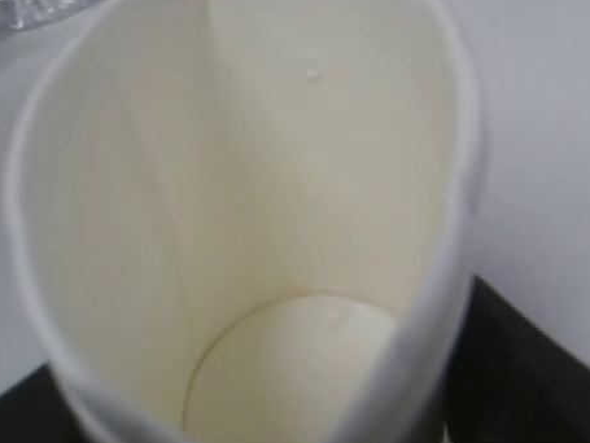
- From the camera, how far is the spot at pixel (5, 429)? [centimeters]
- approximately 7.4 centimeters
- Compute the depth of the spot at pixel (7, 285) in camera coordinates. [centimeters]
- approximately 17.9 centimeters
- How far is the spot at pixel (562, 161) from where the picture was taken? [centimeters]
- approximately 18.6 centimeters
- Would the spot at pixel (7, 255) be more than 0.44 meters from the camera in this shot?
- no
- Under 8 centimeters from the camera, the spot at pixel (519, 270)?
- no
